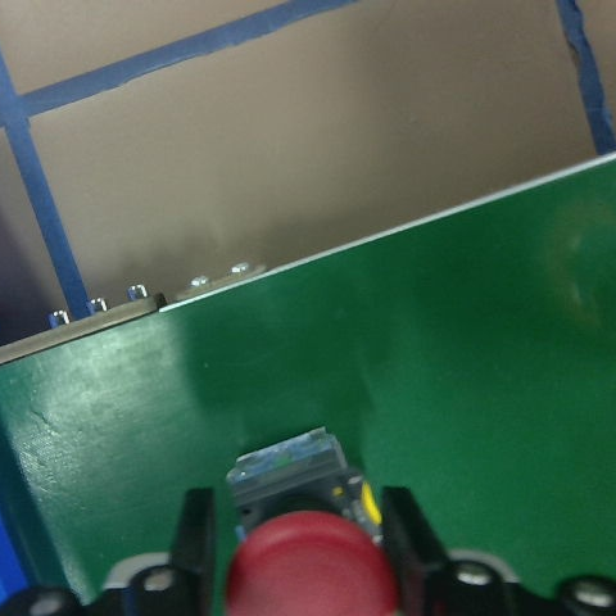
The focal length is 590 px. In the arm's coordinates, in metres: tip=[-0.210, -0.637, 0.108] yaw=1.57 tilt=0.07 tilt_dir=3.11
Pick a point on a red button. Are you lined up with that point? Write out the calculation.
Red button: pixel (307, 564)
Going straight down, the gripper lands at: (296, 523)
Offset right in the picture ≈ 0.000 m
Offset up in the picture ≈ 0.005 m (measured parallel to the ground, though from here the point appears below the landing spot)
Picture right, in the arm's axes = (cos(yaw), sin(yaw)) = (cos(1.57), sin(1.57)) = (0.001, 1.000)
Picture up, in the arm's axes = (-sin(yaw), cos(yaw)) = (-1.000, 0.001)
Move = offset right × picture right + offset up × picture up = 0.000 × (0.001, 1.000) + 0.005 × (-1.000, 0.001) = (-0.005, 0.000) m
Goal = tip + move = (-0.210, -0.637) + (-0.005, 0.000) = (-0.215, -0.637) m
Length of the move = √((-0.005)² + 0.000²) = 0.005 m
Lined up (within 0.02 m)? 0.005 < 0.02, so yes
